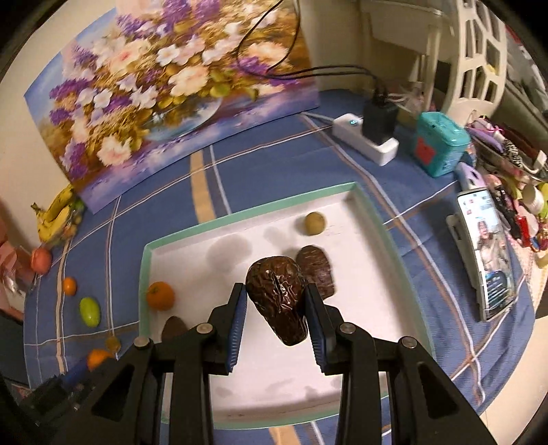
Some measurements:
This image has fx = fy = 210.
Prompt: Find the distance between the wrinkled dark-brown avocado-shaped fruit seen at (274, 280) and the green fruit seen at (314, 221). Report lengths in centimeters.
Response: 13.5 cm.

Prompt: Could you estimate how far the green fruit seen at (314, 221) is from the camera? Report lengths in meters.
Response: 0.230 m.

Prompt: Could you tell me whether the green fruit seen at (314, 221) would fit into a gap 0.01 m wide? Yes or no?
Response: No.

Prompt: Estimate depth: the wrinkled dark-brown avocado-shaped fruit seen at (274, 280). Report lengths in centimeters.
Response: 10.8 cm.

